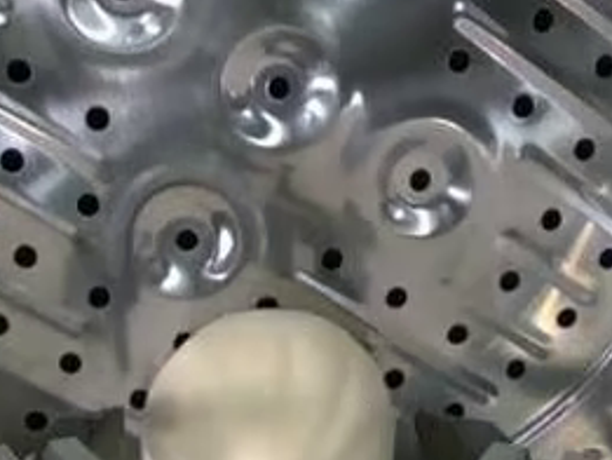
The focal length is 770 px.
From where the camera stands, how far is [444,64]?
0.228 m

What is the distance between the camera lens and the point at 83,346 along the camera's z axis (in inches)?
9.06

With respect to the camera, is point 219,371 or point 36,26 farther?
point 219,371

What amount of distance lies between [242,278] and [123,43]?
3.02 inches

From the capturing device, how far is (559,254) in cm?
24.7

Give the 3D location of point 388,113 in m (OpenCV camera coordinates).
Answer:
(0.023, -0.034, 0.228)

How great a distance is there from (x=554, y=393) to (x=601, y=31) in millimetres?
113

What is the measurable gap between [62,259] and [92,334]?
0.025 m

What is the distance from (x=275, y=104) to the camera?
0.221m

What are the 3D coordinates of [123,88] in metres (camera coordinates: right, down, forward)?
(-0.052, -0.040, 0.213)

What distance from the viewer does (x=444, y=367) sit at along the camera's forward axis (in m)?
0.250

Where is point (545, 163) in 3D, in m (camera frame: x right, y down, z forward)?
(0.071, -0.020, 0.240)

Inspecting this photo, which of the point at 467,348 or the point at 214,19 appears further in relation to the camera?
the point at 467,348

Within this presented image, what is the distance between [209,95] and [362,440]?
11.1cm

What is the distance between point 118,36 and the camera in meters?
0.209

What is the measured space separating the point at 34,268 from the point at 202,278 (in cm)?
5.0

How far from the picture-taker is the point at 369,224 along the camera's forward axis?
0.235 meters

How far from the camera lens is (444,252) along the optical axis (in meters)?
0.241

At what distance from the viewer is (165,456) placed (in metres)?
0.230

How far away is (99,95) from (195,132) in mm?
29
